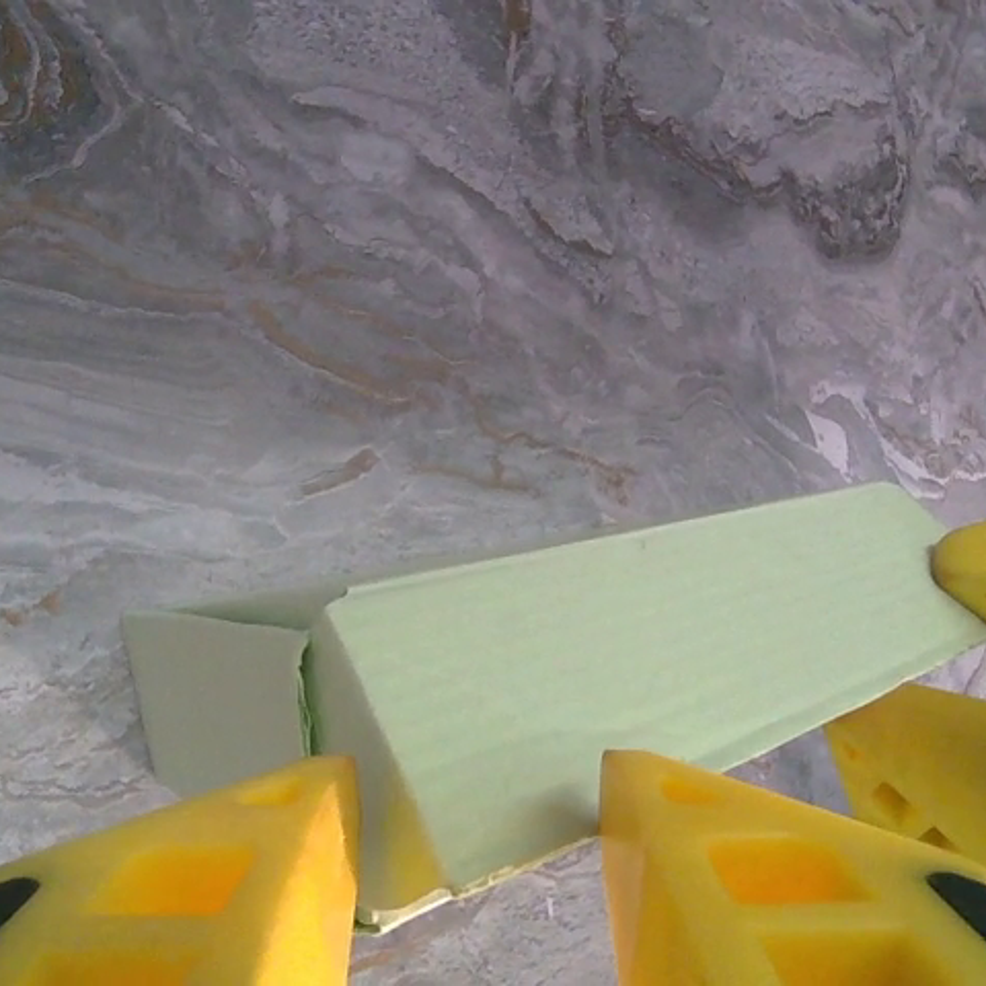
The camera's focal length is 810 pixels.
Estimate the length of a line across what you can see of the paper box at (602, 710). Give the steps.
Real size ≈ 16.2 cm
Endpoints: (169, 786), (971, 646)
Size in the image = √((971 - 169)² + (786 - 646)²) = 814 px
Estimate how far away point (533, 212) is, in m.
0.265
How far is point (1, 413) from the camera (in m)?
0.174
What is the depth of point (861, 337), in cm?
37.6
